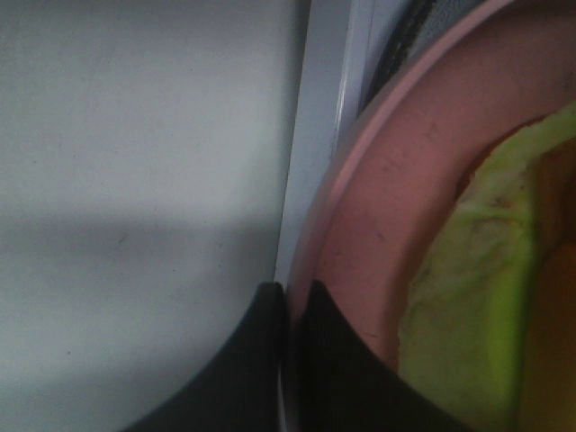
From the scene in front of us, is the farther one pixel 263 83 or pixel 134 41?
pixel 263 83

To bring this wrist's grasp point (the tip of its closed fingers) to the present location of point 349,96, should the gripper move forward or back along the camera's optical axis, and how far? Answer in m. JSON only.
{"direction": "forward", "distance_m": 0.021}

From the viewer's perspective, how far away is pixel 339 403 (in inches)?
2.62

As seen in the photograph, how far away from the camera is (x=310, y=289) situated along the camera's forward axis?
0.361 feet

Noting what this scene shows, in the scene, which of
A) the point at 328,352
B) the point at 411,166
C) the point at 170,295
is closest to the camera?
the point at 328,352

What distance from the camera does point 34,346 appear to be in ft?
0.506

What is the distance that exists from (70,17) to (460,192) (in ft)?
0.444

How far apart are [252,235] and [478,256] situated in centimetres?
8.8

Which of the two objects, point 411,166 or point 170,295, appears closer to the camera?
point 411,166

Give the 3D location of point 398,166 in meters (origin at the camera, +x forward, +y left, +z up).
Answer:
(0.126, -0.031, 0.009)

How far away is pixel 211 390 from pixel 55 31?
0.130m

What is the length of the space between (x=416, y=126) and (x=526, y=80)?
3.7cm

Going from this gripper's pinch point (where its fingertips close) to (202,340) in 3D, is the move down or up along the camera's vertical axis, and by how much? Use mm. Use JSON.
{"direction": "down", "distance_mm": 26}

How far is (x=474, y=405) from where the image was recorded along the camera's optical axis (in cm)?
12.9

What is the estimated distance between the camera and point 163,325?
17.4cm

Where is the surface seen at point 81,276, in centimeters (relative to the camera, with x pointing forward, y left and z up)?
(15.9, 7.2, -2.7)

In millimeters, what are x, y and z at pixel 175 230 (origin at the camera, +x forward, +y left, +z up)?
(172, 43, -12)

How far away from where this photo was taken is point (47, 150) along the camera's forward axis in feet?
0.490

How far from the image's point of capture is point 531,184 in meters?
0.132

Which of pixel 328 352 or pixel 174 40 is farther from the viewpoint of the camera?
pixel 174 40

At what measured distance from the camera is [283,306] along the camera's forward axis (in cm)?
10.5

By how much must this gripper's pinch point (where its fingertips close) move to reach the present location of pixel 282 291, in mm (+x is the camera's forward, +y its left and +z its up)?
(-10, 2, 9)

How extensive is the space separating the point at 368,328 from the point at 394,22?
0.313 feet

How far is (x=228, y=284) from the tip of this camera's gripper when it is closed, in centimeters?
6.8

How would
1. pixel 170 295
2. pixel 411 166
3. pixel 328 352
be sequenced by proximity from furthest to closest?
pixel 170 295, pixel 411 166, pixel 328 352

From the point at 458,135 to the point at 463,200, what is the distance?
0.019 meters

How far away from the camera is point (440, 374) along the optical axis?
131 mm
